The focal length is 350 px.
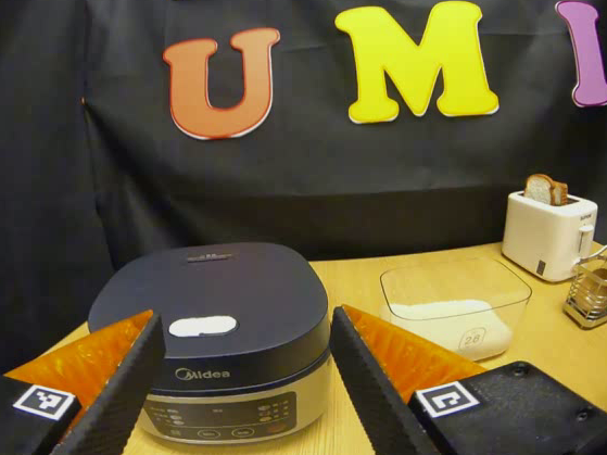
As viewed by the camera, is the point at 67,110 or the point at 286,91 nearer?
the point at 286,91

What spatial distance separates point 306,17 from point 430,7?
23.0cm

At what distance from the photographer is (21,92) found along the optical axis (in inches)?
20.22

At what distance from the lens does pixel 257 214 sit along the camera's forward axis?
2.089 ft

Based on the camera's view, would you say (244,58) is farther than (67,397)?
Yes

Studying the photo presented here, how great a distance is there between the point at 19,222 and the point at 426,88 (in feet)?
3.000

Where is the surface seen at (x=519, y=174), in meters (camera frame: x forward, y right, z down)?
(0.534, 0.400, -0.088)

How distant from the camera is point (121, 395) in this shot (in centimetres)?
7.6

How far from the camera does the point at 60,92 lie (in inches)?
23.54

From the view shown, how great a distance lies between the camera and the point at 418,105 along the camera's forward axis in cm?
52.6

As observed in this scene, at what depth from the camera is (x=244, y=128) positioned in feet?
1.934

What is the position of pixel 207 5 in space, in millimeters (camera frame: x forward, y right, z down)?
(511, -174, -479)

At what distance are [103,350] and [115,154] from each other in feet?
2.388

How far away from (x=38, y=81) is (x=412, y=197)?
84.5cm

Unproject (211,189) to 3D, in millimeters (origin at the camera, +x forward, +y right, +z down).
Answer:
(629, -174, -80)

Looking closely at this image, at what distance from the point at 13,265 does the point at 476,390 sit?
2.952 ft

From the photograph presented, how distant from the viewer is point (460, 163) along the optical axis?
54.6 centimetres

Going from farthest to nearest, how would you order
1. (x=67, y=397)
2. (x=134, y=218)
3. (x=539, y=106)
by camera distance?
(x=134, y=218), (x=539, y=106), (x=67, y=397)

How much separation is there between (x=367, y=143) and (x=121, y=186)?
21.98 inches

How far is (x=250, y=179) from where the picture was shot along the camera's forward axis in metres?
0.604

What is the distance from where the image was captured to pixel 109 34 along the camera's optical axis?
0.559 metres

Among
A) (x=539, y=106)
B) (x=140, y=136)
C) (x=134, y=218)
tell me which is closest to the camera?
(x=539, y=106)

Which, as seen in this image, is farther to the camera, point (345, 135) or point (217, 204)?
point (217, 204)
